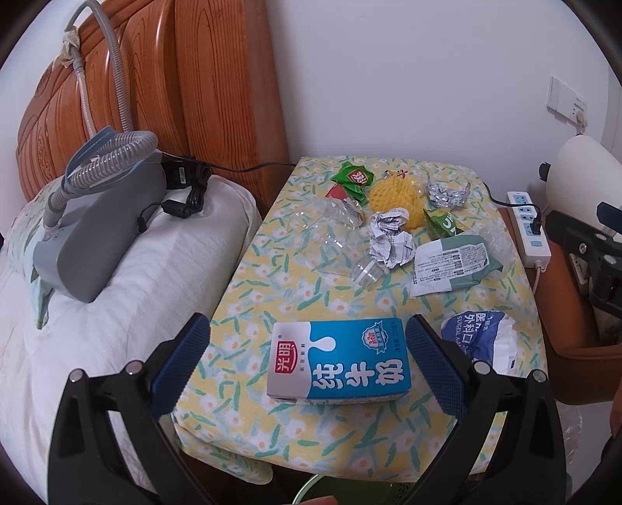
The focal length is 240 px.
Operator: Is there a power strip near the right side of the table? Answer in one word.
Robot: Yes
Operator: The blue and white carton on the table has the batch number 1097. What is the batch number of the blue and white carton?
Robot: The carton's batch number is 1097.
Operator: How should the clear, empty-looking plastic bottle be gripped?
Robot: Gently, to avoid crushing it.
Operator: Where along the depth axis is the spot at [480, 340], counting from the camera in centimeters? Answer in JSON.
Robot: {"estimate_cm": 14.6}
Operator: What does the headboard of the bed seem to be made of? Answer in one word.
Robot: Wood
